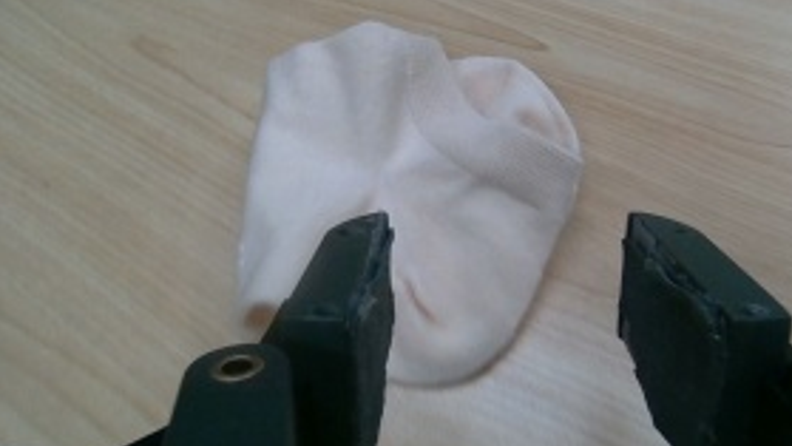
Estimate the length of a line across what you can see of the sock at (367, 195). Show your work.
Physical size ≈ 8.3 cm
Edge pixels: (252, 164), (553, 247)
Apparent size = sqrt((553 - 252)^2 + (247 - 164)^2) = 312 px
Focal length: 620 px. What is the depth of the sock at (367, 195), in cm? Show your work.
Depth = focal length * physical size / apparent size = 620 * 8.3 / 312 = 16.5 cm
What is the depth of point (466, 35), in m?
0.210
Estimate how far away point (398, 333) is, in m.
0.151
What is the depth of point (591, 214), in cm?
16.9
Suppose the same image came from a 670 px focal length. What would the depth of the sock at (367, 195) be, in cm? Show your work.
Depth = focal length * physical size / apparent size = 670 * 8.3 / 312 = 17.8 cm
